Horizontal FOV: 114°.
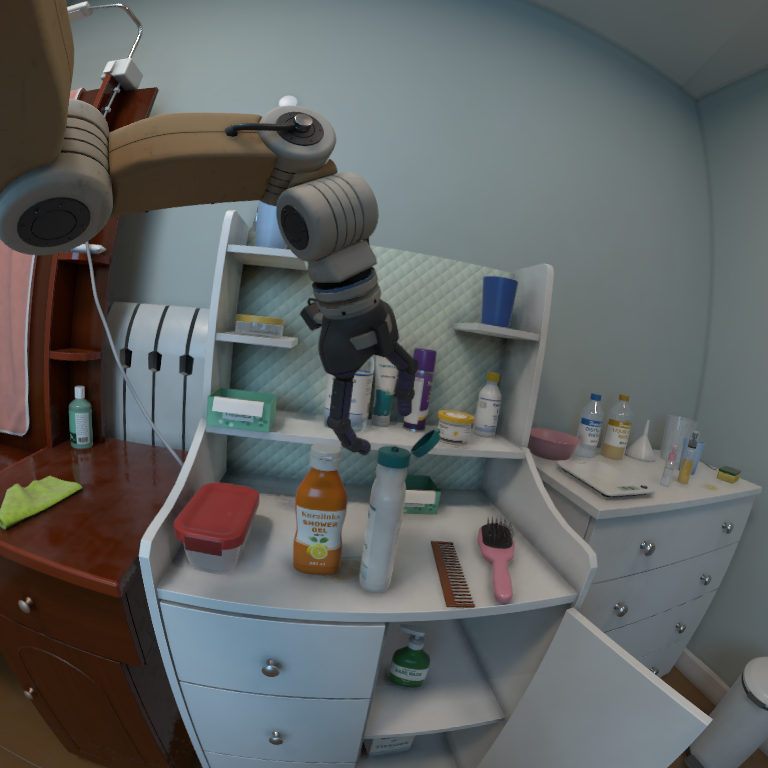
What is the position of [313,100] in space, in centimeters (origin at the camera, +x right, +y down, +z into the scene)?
(-19.5, -78.5, 85.1)

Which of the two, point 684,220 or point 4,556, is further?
point 684,220

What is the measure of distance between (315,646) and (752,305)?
1685 millimetres

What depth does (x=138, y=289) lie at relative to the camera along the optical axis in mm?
861

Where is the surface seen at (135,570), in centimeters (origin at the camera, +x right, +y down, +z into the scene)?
(-32.8, 24.6, 39.1)

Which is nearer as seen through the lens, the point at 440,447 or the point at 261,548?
the point at 261,548

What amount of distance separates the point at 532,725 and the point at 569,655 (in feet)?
0.612

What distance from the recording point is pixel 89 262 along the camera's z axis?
1.931 ft

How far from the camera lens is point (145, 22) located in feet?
2.269

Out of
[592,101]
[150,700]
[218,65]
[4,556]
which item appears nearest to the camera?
[4,556]

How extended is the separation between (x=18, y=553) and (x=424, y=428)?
0.745 meters

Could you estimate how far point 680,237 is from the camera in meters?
1.094

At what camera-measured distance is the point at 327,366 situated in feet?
1.144

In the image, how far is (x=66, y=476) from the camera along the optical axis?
53.6cm

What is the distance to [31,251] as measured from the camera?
182 mm

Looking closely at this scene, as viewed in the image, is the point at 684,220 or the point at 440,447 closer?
the point at 440,447

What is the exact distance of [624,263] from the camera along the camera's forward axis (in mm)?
1066

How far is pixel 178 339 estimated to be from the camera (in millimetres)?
805

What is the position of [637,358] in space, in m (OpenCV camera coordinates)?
(0.874, -0.088, 1.125)

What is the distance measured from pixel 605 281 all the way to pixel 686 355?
524 millimetres

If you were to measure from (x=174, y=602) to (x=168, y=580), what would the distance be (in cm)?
3.0

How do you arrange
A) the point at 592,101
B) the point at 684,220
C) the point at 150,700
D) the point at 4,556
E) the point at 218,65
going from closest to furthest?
the point at 4,556
the point at 150,700
the point at 218,65
the point at 592,101
the point at 684,220

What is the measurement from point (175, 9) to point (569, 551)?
1.818 m
